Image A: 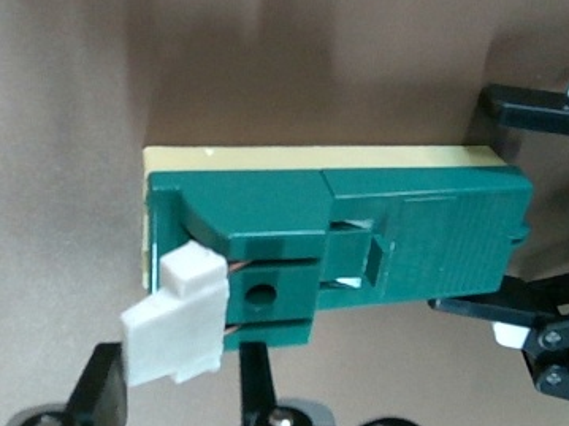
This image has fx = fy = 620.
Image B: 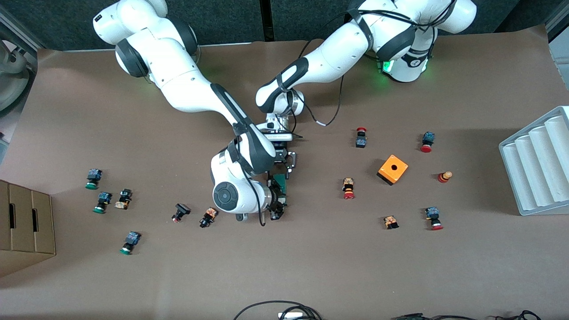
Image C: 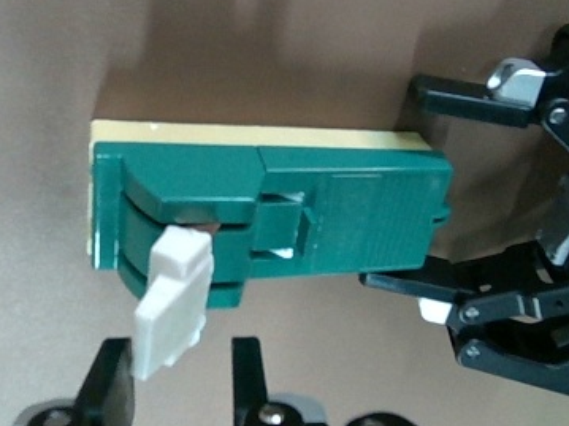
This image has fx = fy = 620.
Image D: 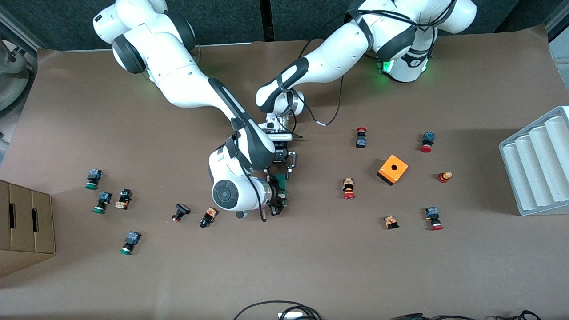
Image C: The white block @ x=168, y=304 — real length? about 3.6 centimeters
